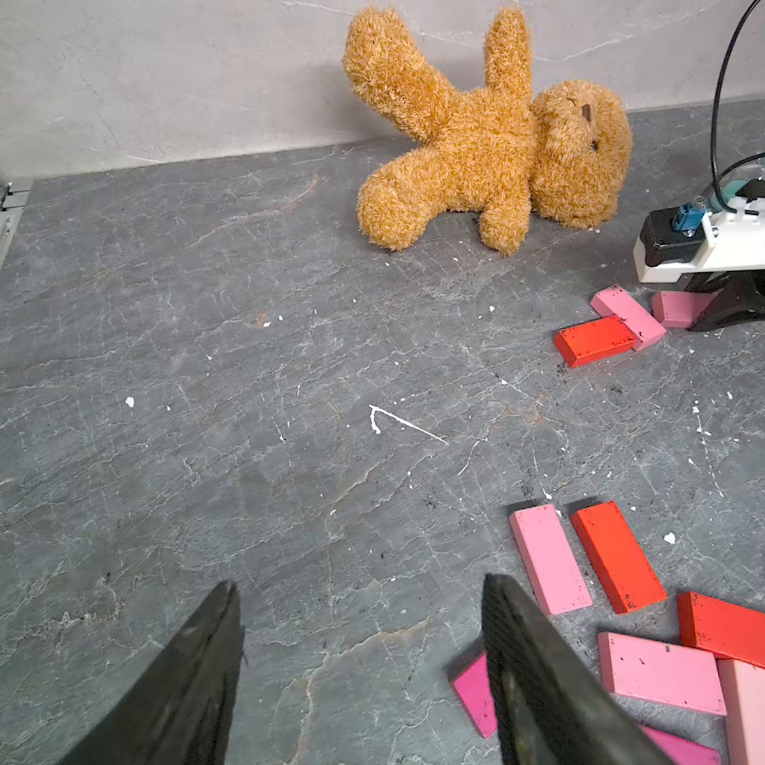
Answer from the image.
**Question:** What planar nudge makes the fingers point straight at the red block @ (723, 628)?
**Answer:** 210 millimetres right, 152 millimetres down

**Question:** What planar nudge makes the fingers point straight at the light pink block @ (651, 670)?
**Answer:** 160 millimetres right, 161 millimetres down

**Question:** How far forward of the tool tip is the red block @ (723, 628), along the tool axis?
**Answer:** 95 millimetres

